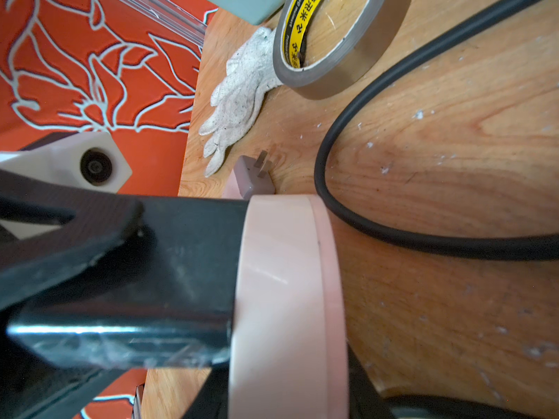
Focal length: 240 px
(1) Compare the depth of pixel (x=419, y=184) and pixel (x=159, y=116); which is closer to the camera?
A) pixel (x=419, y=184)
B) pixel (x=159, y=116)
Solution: A
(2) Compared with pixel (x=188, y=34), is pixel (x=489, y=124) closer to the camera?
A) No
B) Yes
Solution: B
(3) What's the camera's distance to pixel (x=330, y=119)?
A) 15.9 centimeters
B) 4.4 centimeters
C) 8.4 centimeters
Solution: A
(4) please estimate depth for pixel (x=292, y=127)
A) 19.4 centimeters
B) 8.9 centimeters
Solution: A
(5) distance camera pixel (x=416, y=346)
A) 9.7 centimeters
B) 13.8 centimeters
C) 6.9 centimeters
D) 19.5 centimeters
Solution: A
